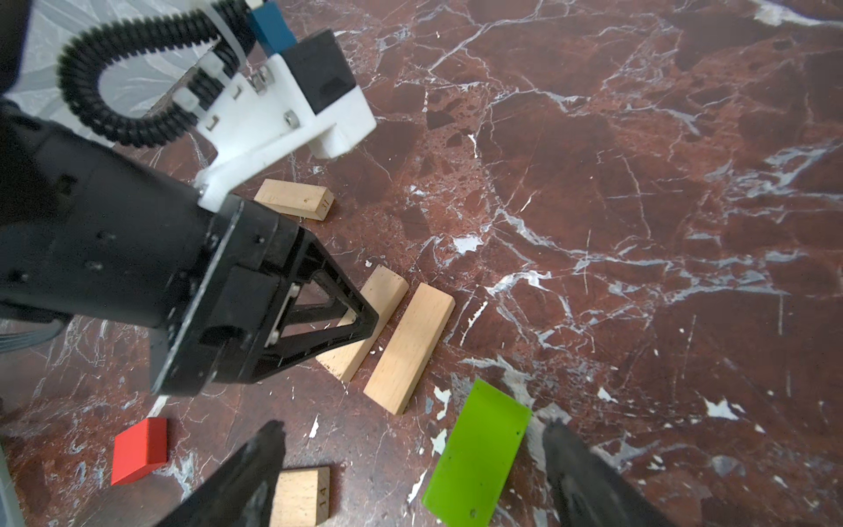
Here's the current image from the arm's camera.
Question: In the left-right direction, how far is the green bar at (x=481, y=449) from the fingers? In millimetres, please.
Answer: Right: 36 millimetres

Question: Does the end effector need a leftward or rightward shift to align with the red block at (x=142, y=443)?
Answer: Left

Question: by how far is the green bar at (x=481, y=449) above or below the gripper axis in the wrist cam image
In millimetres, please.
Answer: Down: 50 millimetres

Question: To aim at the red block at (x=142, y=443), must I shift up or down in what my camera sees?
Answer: Down

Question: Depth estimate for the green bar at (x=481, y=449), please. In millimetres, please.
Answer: 142 millimetres

